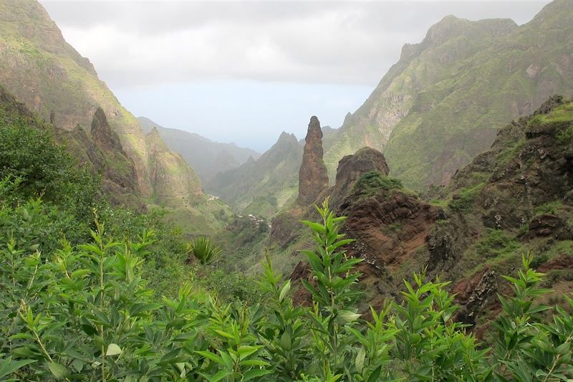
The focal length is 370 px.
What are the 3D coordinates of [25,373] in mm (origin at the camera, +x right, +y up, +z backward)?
(-1479, -1031, -2104)

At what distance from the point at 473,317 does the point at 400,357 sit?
1652 centimetres

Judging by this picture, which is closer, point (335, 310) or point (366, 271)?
point (335, 310)

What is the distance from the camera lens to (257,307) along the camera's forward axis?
8.78ft

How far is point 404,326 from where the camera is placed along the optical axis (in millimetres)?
2500

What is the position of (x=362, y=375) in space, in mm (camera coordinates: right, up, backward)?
(420, -1018, -2045)

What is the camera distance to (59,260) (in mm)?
2479

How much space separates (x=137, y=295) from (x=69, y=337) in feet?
1.54

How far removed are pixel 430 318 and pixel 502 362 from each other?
91 centimetres

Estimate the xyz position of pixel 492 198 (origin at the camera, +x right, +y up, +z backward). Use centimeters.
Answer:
(1352, -52, -2438)

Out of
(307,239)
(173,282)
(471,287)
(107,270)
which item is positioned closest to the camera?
(107,270)

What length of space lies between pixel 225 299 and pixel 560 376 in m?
18.1

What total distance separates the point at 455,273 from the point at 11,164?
21204mm

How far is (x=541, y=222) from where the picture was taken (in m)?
19.2

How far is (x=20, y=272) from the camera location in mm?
3004

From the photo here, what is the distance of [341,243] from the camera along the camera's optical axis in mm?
2111

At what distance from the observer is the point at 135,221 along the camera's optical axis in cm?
1506

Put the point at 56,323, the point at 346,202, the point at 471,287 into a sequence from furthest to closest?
the point at 346,202 > the point at 471,287 > the point at 56,323

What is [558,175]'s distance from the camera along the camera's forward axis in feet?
70.1

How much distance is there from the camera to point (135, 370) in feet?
6.32

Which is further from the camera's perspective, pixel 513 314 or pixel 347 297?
pixel 513 314

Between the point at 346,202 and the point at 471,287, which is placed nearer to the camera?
the point at 471,287

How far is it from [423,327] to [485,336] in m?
12.4
